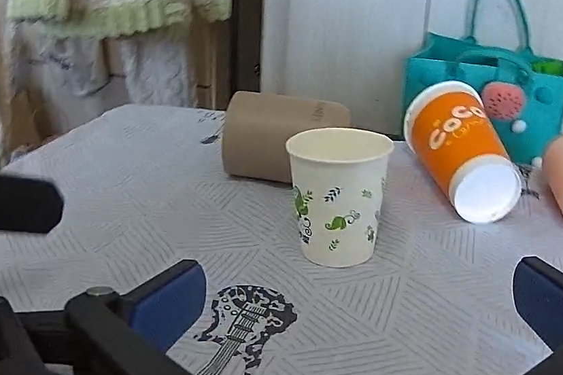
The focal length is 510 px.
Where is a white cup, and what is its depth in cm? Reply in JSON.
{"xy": [338, 165], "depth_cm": 30.4}
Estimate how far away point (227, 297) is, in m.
0.294
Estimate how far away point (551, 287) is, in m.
0.109
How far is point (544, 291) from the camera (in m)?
0.110
